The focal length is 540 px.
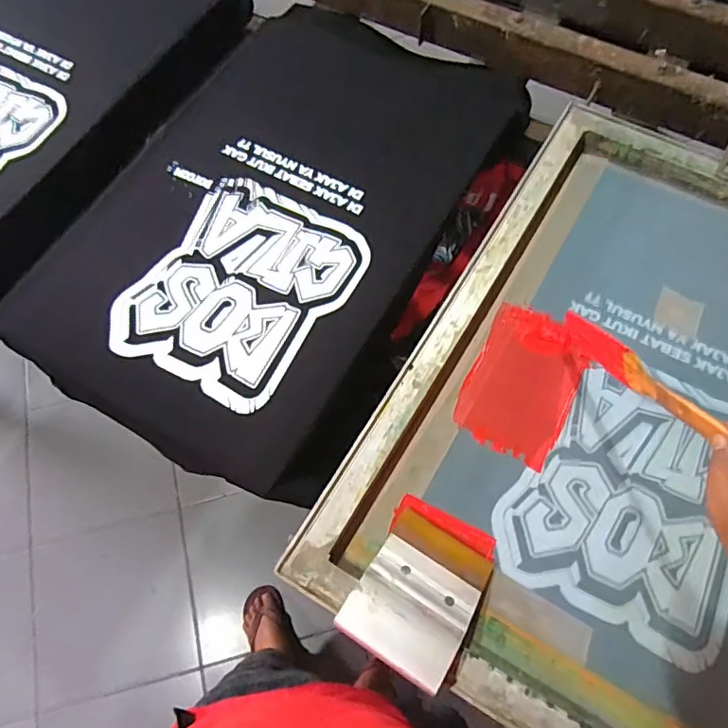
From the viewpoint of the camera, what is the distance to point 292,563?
47.7 cm

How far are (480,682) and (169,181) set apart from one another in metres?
0.664

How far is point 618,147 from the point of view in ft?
2.222

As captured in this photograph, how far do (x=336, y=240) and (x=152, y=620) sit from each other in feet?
3.727

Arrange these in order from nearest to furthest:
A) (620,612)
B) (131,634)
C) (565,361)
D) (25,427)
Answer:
(620,612) < (565,361) < (131,634) < (25,427)

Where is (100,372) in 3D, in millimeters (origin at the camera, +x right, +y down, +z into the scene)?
(-294, 11, 600)

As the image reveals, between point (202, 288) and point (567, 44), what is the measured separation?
56.6 cm

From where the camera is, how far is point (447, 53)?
2.567ft

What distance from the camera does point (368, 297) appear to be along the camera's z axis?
62.0 centimetres

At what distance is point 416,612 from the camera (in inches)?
17.38

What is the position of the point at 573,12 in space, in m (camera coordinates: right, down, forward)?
(0.300, -0.500, 0.797)

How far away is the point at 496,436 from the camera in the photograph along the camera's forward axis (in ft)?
1.795

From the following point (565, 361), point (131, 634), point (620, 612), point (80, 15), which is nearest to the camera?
point (620, 612)

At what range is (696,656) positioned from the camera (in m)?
0.456

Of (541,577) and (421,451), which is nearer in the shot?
(541,577)

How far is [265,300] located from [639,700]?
54.0 centimetres

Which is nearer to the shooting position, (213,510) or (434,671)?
(434,671)

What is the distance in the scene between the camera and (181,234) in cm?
66.9

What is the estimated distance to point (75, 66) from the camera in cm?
80.5

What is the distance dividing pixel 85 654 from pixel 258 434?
1.093m

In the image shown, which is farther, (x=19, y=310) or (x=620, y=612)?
(x=19, y=310)

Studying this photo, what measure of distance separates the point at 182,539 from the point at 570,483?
1158 mm

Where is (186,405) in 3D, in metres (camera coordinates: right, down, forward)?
(-0.192, 0.046, 0.577)
